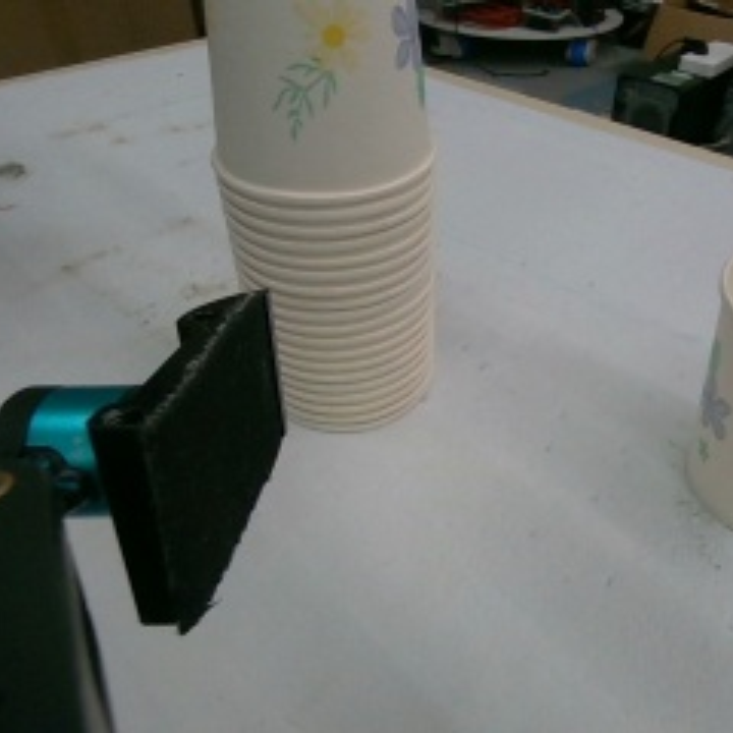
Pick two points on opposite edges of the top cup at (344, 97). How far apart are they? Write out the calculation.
Actual size ≈ 6.0 cm
Opposite edges: (215, 97), (423, 97)
Apparent size = 423 - 215 = 208 px
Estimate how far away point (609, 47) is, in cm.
308.7
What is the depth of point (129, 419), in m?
0.07
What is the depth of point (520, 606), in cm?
20.2
